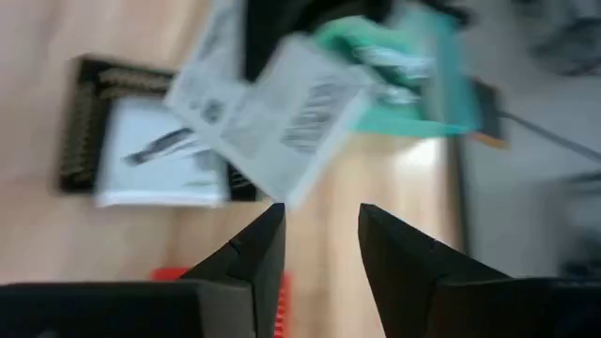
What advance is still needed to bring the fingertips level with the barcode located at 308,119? 8.0 cm
